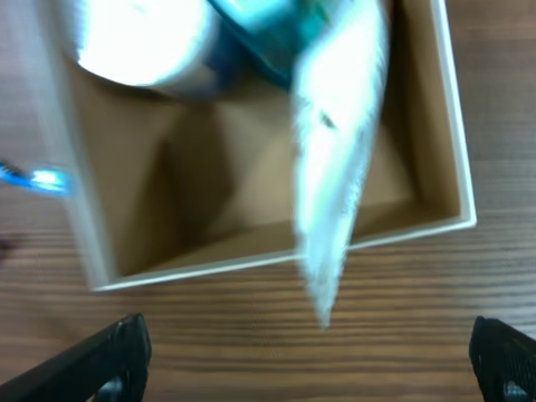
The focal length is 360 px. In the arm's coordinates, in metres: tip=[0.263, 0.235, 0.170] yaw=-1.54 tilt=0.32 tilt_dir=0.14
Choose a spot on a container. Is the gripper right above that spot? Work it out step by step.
Container: at (180, 202)
Going straight down, the gripper lands at: (329, 220)
Gap right in the picture ≈ -0.113 m
Gap up in the picture ≈ 0.011 m
Picture right, in the arm's axes = (cos(yaw), sin(yaw)) = (cos(-1.54), sin(-1.54)) = (0.031, -1.000)
Picture up, in the arm's axes = (-sin(yaw), cos(yaw)) = (1.000, 0.031)
Move = gap right × picture right + gap up × picture up = -0.113 × (0.031, -1.000) + 0.011 × (1.000, 0.031) = (0.007, 0.113) m
New position = tip + move = (0.263, 0.235) + (0.007, 0.113) = (0.270, 0.348) m
Length of the move = √(0.007² + 0.113²) = 0.113 m
Lined up (within 0.02 m)? 0.113 ≥ 0.02, so no
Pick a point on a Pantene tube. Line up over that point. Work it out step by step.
Pantene tube: at (341, 67)
Going straight down, the gripper lands at: (329, 220)
Gap right in the picture ≈ 0.005 m
Gap up in the picture ≈ 0.080 m
Picture right, in the arm's axes = (cos(yaw), sin(yaw)) = (cos(-1.54), sin(-1.54)) = (0.031, -1.000)
Picture up, in the arm's axes = (-sin(yaw), cos(yaw)) = (1.000, 0.031)
Move = gap right × picture right + gap up × picture up = 0.005 × (0.031, -1.000) + 0.080 × (1.000, 0.031) = (0.080, -0.003) m
New position = tip + move = (0.263, 0.235) + (0.080, -0.003) = (0.343, 0.232) m
Length of the move = √(0.080² + (-0.003)²) = 0.080 m
Lined up before moving (within 0.02 m)? 0.080 ≥ 0.02, so no
